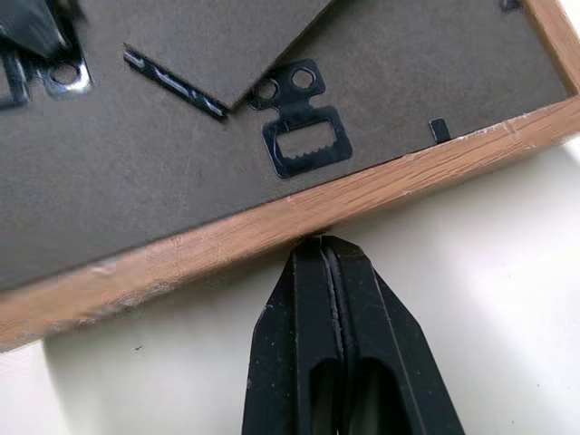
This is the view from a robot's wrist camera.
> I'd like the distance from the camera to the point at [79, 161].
~8.3 cm
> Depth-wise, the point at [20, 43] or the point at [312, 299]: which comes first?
the point at [312, 299]
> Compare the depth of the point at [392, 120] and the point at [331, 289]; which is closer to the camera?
the point at [331, 289]
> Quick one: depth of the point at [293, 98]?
~9.4 cm
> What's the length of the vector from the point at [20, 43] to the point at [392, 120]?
~9.8 cm
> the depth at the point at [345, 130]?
~9.3 cm
